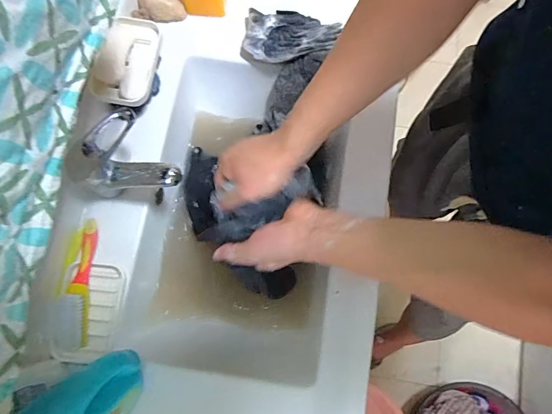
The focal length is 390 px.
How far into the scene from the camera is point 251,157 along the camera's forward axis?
453 mm

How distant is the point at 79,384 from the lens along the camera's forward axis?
0.401 metres

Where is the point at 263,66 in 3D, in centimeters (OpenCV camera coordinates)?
(-2.1, -23.1, 63.4)

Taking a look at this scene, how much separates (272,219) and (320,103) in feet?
0.483

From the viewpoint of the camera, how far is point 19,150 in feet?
0.808

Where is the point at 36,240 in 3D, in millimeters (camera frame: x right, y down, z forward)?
(-169, 24, 272)

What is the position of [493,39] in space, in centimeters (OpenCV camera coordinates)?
(27.3, -21.0, 48.4)

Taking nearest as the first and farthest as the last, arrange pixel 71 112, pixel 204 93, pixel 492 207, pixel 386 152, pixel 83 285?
pixel 71 112, pixel 492 207, pixel 83 285, pixel 386 152, pixel 204 93

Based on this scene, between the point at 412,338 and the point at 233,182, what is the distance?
92.2 centimetres

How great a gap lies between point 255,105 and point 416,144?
29.4cm

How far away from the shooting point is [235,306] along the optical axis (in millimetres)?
623

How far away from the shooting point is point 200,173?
659 mm

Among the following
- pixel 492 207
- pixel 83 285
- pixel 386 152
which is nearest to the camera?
pixel 492 207

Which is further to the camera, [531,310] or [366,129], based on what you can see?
[366,129]

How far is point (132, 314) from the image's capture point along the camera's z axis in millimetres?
602

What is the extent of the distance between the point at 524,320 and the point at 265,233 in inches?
10.11

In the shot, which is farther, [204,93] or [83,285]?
[204,93]

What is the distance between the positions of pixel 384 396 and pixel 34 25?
1.301 meters

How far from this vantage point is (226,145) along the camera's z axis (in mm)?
696

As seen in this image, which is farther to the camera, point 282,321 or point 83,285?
point 282,321

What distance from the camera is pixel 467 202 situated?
0.527 meters

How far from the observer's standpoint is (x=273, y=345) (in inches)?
22.16

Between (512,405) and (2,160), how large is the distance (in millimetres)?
1425
